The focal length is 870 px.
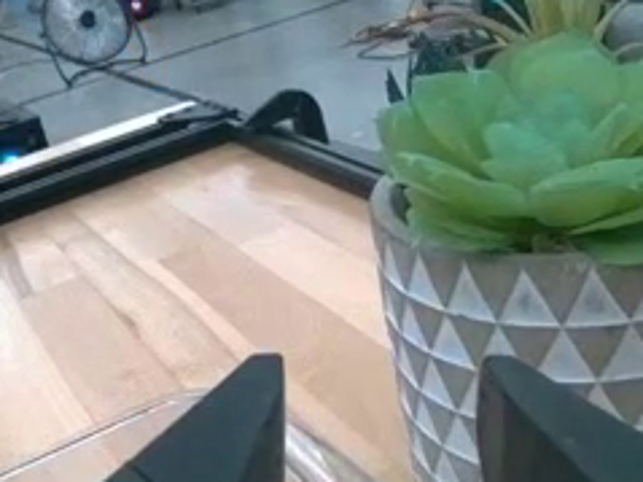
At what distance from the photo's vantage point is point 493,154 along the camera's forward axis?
232 millimetres

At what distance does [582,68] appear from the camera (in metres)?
0.251

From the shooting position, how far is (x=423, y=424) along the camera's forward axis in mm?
289

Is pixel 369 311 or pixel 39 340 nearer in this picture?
pixel 369 311

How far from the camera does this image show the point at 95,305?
554 mm

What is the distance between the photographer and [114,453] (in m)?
0.401

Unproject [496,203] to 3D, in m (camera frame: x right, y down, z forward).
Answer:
(0.044, -0.009, 0.224)

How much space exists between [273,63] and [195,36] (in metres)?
0.774

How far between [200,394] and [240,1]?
4.122 metres

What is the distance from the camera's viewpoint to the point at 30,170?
2.612 feet

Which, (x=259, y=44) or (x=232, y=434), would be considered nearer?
(x=232, y=434)

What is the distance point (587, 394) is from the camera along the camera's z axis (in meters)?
0.240

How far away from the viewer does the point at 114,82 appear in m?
3.653

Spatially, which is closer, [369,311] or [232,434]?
[232,434]

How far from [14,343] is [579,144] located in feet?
1.311

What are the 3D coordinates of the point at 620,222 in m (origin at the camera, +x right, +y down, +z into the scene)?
(0.072, -0.004, 0.213)

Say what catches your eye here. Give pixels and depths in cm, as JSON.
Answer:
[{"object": "plant", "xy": [590, 297], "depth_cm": 22.7}]

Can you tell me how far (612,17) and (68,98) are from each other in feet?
11.444
